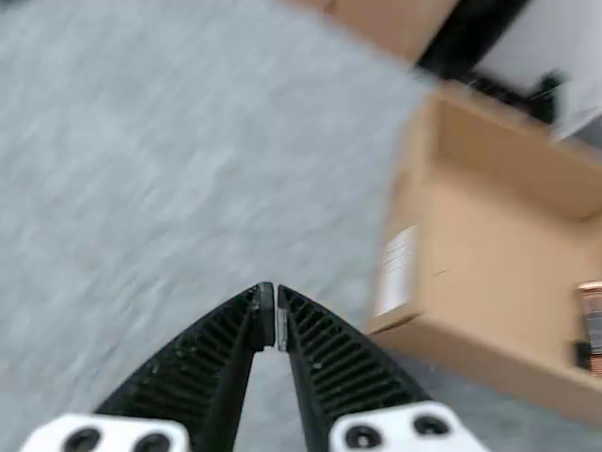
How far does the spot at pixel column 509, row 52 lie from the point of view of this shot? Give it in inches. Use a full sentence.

From where the picture was taken, the spot at pixel column 509, row 52 is about 51 in away.

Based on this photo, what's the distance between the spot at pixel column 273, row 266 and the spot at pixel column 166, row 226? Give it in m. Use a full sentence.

A string stretched from the spot at pixel column 273, row 266 to the spot at pixel column 166, row 226 would measure 0.07 m.

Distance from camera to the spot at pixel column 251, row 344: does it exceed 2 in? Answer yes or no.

yes

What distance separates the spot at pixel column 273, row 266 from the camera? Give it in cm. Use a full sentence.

Along the camera's viewing axis, the spot at pixel column 273, row 266 is 25 cm out.

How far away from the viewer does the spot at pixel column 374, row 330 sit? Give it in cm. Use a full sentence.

The spot at pixel column 374, row 330 appears at a camera distance of 24 cm.

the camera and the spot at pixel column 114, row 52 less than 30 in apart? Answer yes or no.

yes

